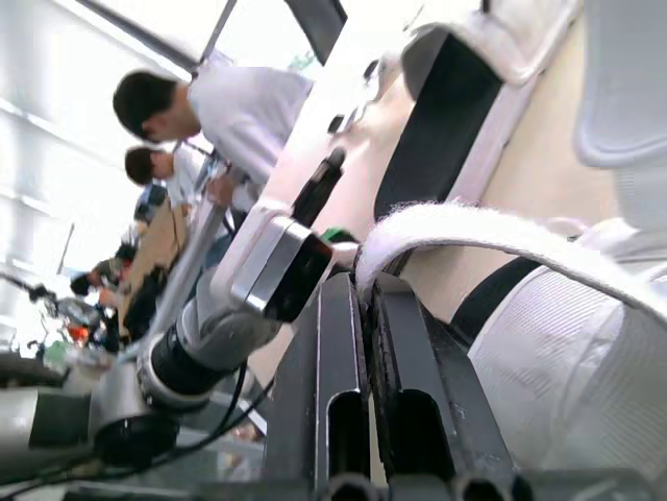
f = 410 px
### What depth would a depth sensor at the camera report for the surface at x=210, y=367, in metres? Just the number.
0.287

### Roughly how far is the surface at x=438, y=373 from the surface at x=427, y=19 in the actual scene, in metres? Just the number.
0.255

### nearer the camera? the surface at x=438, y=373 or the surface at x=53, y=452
surface at x=438, y=373

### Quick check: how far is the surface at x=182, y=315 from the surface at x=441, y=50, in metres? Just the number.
0.272

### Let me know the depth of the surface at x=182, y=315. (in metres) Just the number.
0.285

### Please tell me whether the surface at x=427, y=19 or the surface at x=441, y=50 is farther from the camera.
surface at x=441, y=50

